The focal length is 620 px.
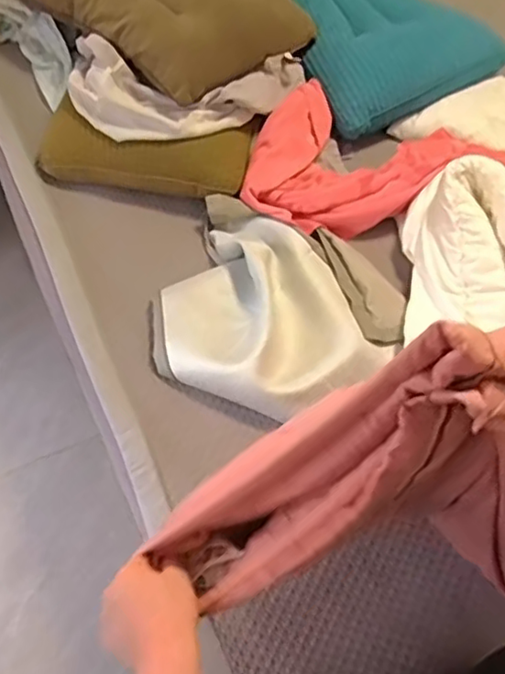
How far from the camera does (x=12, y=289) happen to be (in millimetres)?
1670

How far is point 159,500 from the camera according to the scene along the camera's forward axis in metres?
0.95

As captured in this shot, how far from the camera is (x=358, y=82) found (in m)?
1.35

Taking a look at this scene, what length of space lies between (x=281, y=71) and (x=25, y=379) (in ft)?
3.14

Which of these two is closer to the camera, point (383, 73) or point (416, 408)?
point (416, 408)

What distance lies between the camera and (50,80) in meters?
1.43

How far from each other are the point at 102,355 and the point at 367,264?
0.52m

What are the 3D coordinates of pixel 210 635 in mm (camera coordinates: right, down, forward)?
(-59, 419, 850)

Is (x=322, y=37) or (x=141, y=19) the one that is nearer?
(x=141, y=19)

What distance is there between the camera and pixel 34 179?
127.1 cm

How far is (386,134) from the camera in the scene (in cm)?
141.0

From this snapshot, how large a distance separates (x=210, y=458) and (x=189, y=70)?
72.5 cm

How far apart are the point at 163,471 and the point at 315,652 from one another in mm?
343

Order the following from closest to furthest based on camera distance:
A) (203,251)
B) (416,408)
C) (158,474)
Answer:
(416,408) < (158,474) < (203,251)

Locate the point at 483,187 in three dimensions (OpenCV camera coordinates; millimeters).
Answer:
(396, -256, 1115)

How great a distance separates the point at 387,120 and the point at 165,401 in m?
0.76

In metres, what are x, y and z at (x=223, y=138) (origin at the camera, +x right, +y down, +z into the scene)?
(-0.059, -0.383, 1.223)

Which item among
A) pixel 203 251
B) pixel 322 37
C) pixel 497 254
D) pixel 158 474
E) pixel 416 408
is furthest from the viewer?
pixel 322 37

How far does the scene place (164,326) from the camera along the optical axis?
3.481 feet

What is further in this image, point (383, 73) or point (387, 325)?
point (383, 73)

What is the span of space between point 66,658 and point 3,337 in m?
0.82

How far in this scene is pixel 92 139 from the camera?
3.988 ft

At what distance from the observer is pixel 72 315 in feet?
3.65
